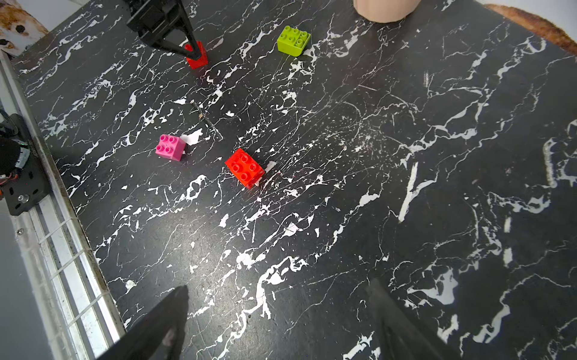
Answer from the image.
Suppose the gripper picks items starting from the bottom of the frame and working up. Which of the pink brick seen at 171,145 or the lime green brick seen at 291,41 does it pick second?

the lime green brick

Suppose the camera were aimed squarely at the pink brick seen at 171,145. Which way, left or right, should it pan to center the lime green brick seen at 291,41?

right

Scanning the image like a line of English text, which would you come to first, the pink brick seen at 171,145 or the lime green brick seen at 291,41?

the pink brick

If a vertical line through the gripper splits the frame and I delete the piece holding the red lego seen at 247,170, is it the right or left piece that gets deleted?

left

